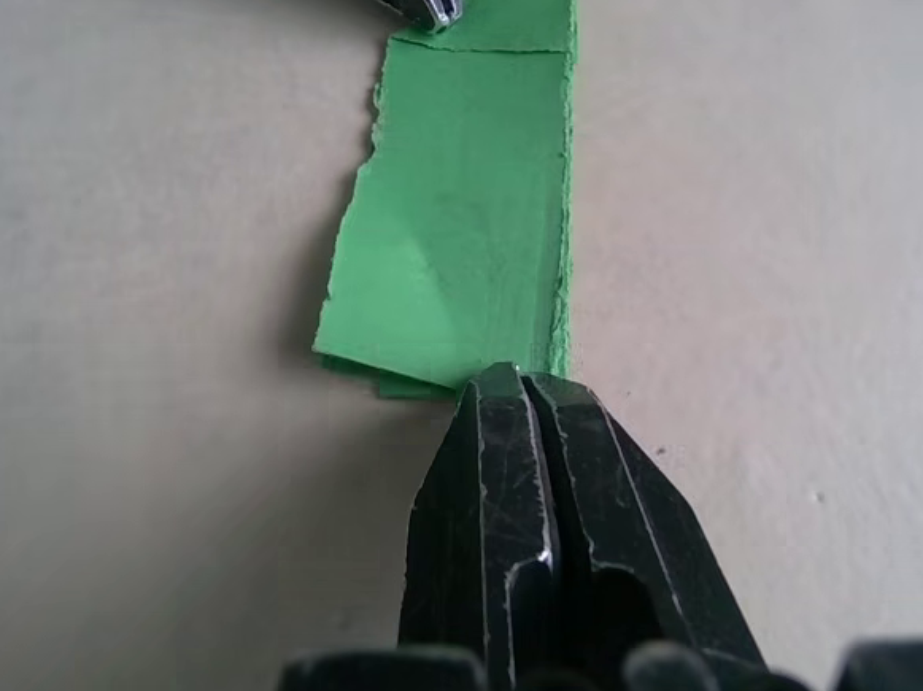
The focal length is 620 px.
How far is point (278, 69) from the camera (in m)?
0.136
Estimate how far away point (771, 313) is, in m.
0.118
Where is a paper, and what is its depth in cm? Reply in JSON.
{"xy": [451, 261], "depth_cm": 11.1}
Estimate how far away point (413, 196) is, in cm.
11.9
